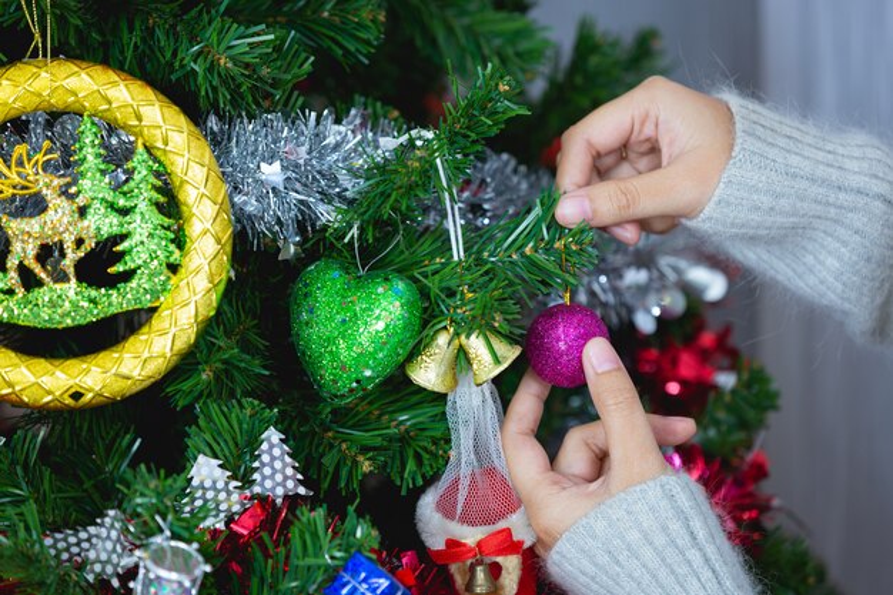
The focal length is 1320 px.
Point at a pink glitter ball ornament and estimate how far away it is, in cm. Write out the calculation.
Pixel: (562, 343)
Opposite edges: (547, 381), (578, 306)
Span in the image = √((578 − 547)² + (381 − 306)²) = 81 px
True span ≈ 3.8 cm
Depth = focal length × true span ÷ span in the image = 1320 × 3.8 ÷ 81 = 61.9 cm
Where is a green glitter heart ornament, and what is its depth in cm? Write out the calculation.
Pixel: (353, 327)
Opposite edges: (325, 397), (373, 273)
Span in the image = √((373 − 325)² + (397 − 273)²) = 133 px
True span ≈ 5.9 cm
Depth = focal length × true span ÷ span in the image = 1320 × 5.9 ÷ 133 = 58.6 cm
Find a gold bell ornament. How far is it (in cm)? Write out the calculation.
Pixel: (445, 360)
Opposite edges: (407, 371), (519, 347)
Span in the image = √((519 − 407)² + (371 − 347)²) = 115 px
True span ≈ 5.2 cm
Depth = focal length × true span ÷ span in the image = 1320 × 5.2 ÷ 115 = 59.7 cm
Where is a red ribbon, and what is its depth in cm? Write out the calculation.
Pixel: (480, 550)
Opposite edges: (431, 555), (522, 541)
Span in the image = √((522 − 431)² + (555 − 541)²) = 92 px
True span ≈ 4.3 cm
Depth = focal length × true span ÷ span in the image = 1320 × 4.3 ÷ 92 = 61.7 cm
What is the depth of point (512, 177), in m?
0.742
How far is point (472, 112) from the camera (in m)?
0.561
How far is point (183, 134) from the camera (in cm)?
56.3
